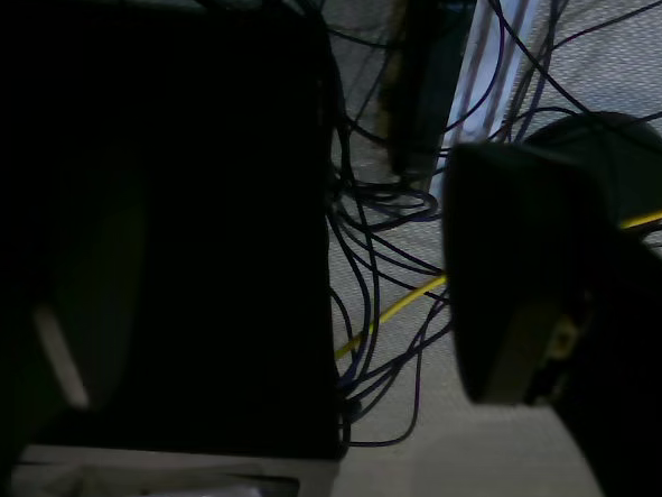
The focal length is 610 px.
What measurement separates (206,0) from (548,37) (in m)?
0.39

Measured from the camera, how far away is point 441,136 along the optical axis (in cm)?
71.5

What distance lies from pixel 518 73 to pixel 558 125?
0.08 m

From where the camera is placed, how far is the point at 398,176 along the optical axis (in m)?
0.76

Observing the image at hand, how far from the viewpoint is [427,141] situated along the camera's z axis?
0.72m

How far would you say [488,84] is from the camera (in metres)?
0.70

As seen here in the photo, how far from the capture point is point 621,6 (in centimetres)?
67.5

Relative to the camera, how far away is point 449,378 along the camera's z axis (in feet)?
3.30

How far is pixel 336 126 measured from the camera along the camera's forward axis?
0.73 metres

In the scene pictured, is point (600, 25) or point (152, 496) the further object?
point (600, 25)

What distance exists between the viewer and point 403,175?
754mm

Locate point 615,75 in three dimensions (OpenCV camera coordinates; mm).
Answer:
(335, -204, 720)

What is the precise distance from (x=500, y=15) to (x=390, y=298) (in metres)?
0.38

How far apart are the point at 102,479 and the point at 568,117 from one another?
64.9 cm

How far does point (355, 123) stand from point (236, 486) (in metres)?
0.53

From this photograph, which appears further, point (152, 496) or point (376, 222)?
point (376, 222)

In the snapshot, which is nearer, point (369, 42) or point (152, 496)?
point (152, 496)

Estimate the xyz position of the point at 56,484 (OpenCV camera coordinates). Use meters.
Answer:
(-0.123, 0.105, 0.273)

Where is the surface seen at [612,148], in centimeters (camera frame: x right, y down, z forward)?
(33.8, -12.1, 73.9)

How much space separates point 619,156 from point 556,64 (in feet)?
0.46

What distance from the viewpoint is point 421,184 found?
0.76 metres
